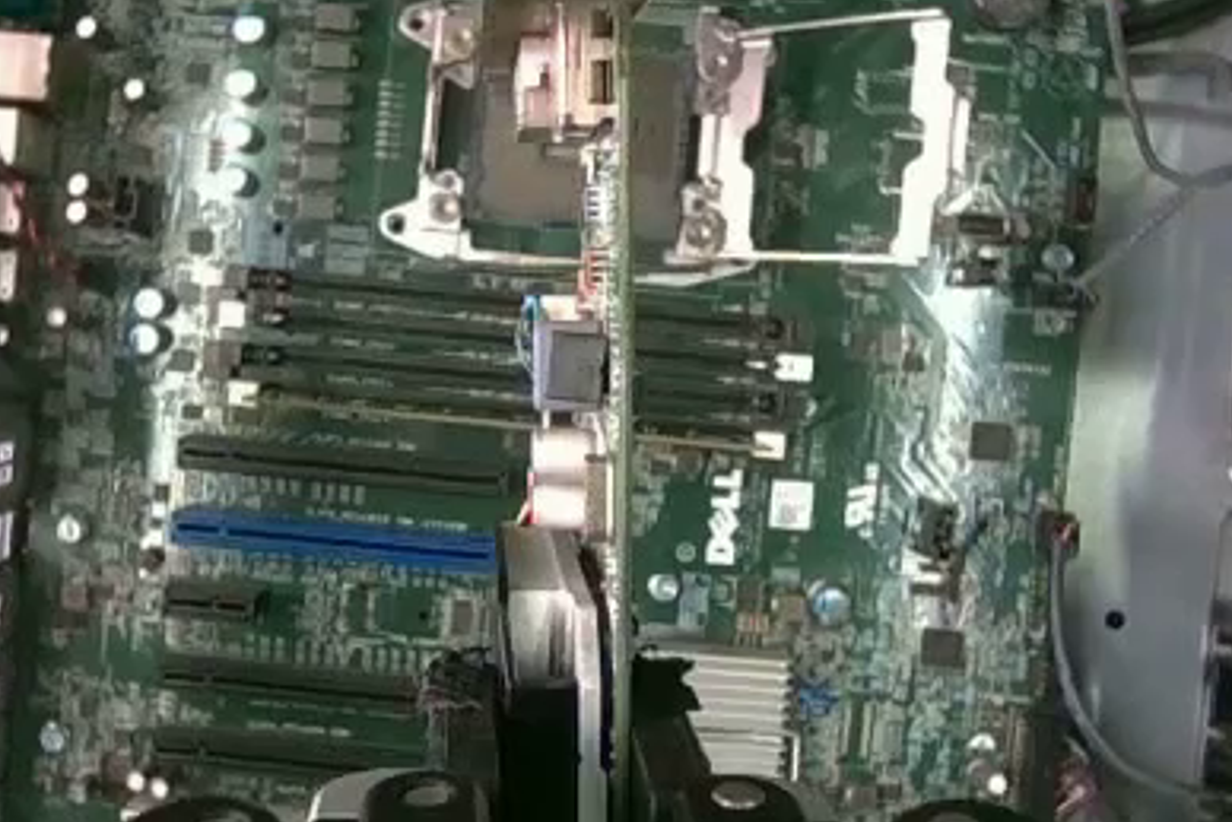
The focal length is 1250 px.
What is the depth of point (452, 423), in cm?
34.3
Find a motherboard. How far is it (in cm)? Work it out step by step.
Pixel: (300, 255)
Edges: (8, 317), (1074, 368)
Size in pixels = sqrt((1074 - 8)**2 + (368 - 317)**2) = 1067 px
True size ~ 29.4 cm
Distance from the camera = focal length * true size / size in pixels = 1250 * 29.4 / 1067 = 34.4 cm
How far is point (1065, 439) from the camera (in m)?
0.343
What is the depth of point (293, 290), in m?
0.342
